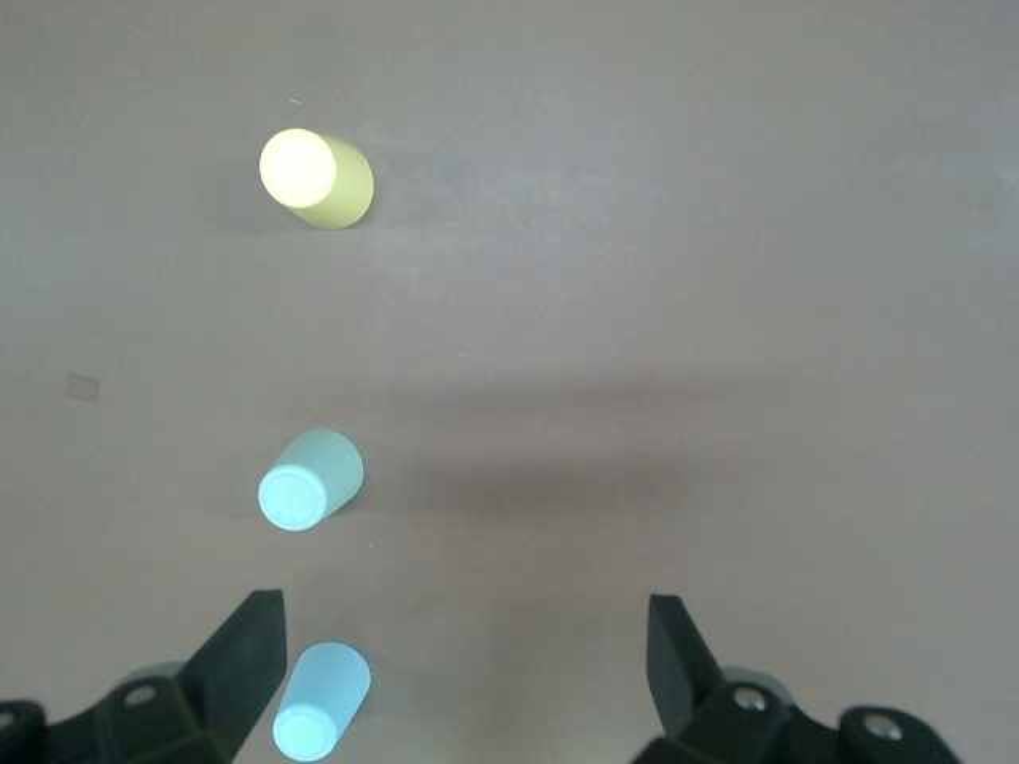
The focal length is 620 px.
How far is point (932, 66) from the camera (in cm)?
51.1
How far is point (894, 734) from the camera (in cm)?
9.3
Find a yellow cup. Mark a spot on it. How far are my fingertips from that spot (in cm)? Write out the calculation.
Where the fingertips would meet: pixel (472, 608), depth ≈ 16.4 cm
Yellow cup: pixel (312, 174), depth ≈ 45.0 cm
Ahead = object depth − fingertip depth = 45.0 − 16.4 = 28.6 cm
Right of the fingertips ≈ -13.7 cm
Down from the fingertips ≈ -21.4 cm
Distance = √(ahead² + right² + down²) = √(28.6² + (-13.7)² + (-21.4)²) = 38.3 cm
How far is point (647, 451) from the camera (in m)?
0.568
